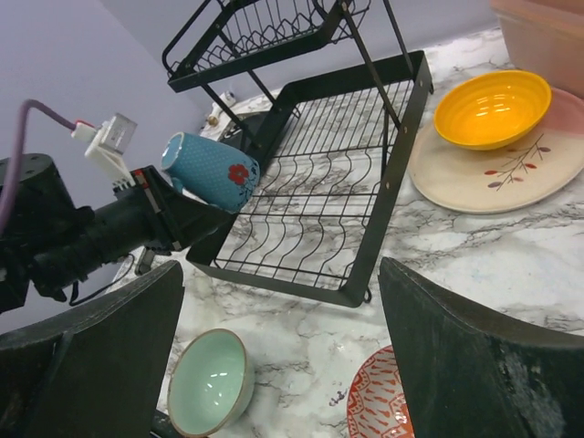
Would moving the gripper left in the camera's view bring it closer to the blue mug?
yes

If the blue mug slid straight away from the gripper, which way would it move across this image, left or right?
left

